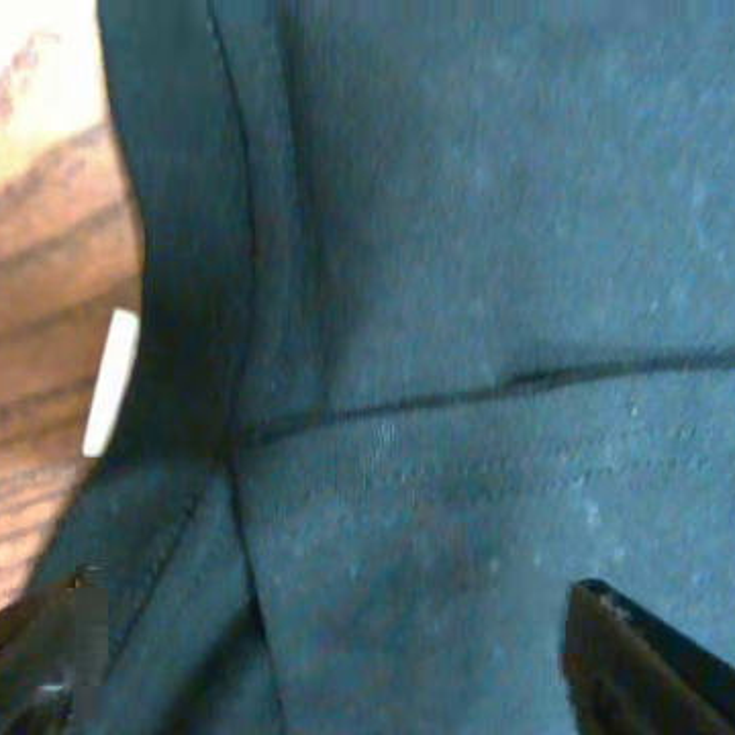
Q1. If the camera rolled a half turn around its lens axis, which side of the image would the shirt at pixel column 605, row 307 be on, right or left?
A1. left

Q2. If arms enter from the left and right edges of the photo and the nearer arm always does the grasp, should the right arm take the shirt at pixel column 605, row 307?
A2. yes

